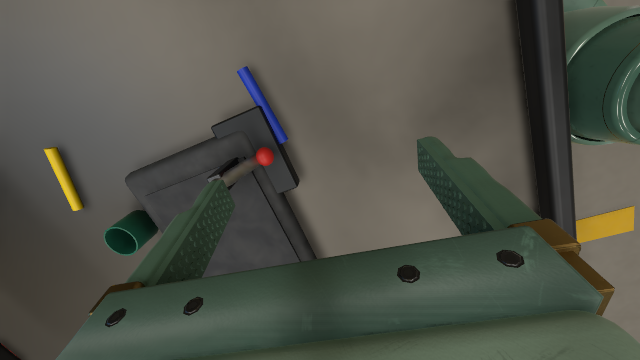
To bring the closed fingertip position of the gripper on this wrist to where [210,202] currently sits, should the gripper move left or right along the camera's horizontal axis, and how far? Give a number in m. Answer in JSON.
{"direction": "left", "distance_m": 0.056}

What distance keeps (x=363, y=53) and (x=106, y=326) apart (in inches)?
14.04

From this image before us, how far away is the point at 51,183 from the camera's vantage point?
0.46 m

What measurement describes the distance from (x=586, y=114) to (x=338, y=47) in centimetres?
63.2

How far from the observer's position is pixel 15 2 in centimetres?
34.6

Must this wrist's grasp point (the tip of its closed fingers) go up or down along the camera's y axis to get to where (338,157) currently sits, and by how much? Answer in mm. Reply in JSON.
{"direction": "up", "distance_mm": 31}

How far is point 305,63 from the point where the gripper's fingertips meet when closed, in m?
0.25

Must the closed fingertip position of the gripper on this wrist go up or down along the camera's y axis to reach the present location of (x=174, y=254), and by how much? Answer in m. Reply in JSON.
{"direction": "down", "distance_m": 0.032}

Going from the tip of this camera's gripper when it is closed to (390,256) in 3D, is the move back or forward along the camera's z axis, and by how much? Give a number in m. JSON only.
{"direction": "back", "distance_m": 0.091}

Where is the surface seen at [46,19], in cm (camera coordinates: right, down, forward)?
(-36.5, -21.4, 35.2)

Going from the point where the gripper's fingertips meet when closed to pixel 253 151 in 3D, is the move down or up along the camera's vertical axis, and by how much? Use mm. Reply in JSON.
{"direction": "up", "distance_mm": 38}

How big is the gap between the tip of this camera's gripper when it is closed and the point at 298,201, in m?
0.29

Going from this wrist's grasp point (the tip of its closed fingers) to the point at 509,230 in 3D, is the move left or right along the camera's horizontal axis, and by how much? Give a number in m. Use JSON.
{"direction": "right", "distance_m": 0.044}

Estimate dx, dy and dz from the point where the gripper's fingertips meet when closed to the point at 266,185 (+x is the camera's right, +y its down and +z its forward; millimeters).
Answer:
(-80, 11, 241)

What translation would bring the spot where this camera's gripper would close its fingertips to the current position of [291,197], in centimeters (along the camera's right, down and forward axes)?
(-4.7, 3.2, 27.9)

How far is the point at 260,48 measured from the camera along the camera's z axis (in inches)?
13.63

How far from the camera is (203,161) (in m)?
0.39

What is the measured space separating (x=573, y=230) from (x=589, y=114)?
389 mm

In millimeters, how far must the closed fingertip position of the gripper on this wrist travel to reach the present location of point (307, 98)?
242

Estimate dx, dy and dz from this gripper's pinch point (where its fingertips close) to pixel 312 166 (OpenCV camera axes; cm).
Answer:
(-1.1, -1.8, 25.4)
